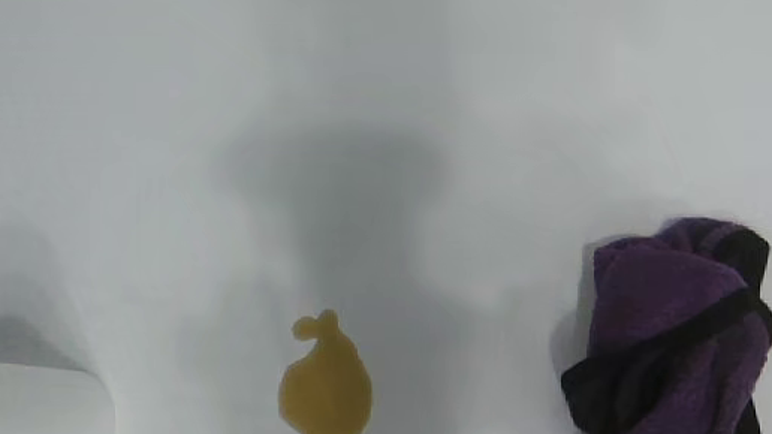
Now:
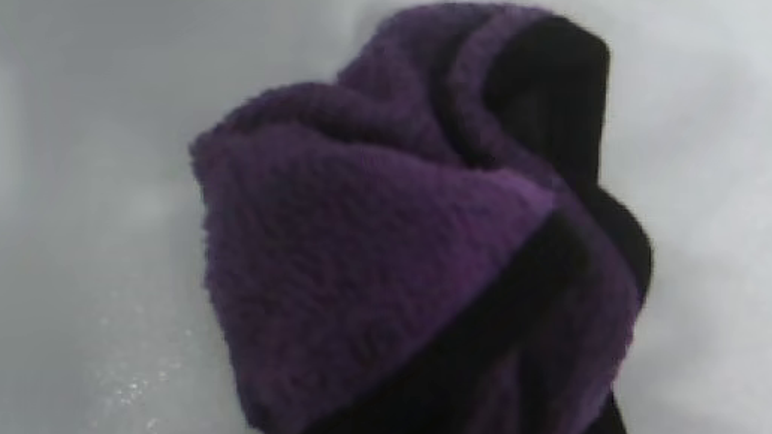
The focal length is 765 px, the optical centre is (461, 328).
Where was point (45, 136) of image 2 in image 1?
[507, 259]
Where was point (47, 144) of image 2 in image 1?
[507, 262]
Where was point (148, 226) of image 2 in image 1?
[544, 299]
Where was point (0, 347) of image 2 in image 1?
[466, 347]
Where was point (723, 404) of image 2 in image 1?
out of view
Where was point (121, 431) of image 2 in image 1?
[513, 391]
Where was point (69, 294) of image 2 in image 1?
[502, 326]
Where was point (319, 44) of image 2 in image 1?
[633, 230]
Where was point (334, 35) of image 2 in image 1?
[640, 226]
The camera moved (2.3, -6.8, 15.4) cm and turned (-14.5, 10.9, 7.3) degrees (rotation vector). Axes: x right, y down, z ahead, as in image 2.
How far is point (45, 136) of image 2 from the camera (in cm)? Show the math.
In image 1: (507, 259)
Lens distortion: small
Without the rotation = (507, 259) rotated by (14.5, -10.9, -7.3) degrees = (336, 57)
Parallax in x = 336 - 45 = 291 px
Pixels from centre = 336 - 461 = -125 px
Depth = (focal length * move right - pixels from centre * move ahead) / parallax = (765 * 2.3 - (-125) * 15.4) / 291 = (1759.5 - (-1925)) / 291 = 3684.5 / 291 = 12.7 cm
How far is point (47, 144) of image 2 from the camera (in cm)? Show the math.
In image 1: (507, 262)
Lens distortion: small
Without the rotation = (507, 262) rotated by (14.5, -10.9, -7.3) degrees = (336, 61)
Parallax in x = 336 - 47 = 289 px
Pixels from centre = 336 - 461 = -125 px
Depth = (focal length * move right - pixels from centre * move ahead) / parallax = (765 * 2.3 - (-125) * 15.4) / 289 = (1759.5 - (-1925)) / 289 = 3684.5 / 289 = 12.7 cm
